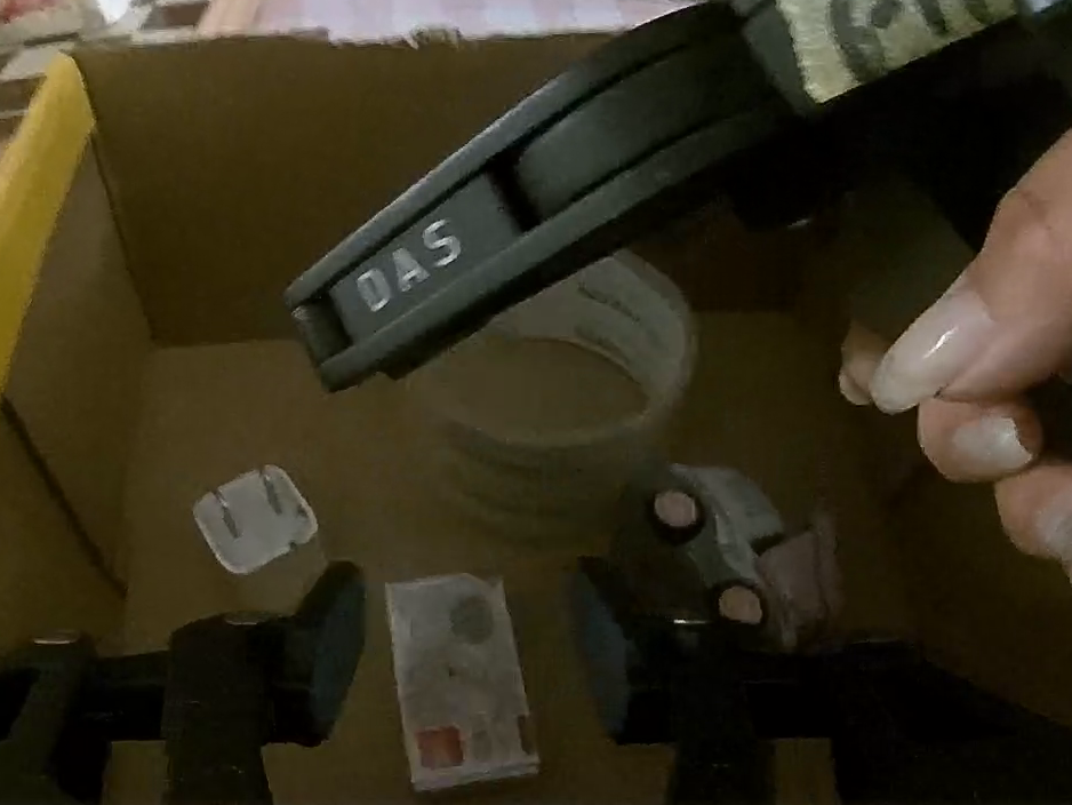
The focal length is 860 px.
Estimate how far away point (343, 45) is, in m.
0.209
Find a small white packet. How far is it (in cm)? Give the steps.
Pixel: (464, 707)
Opposite edges: (397, 689), (520, 669)
Size in the image = √((520 − 397)² + (689 − 669)²) = 125 px
Real size ≈ 3.0 cm
Depth = focal length × real size ÷ size in the image = 860 × 3.0 ÷ 125 = 20.6 cm
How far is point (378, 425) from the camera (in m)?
0.269
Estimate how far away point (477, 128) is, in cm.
23.2
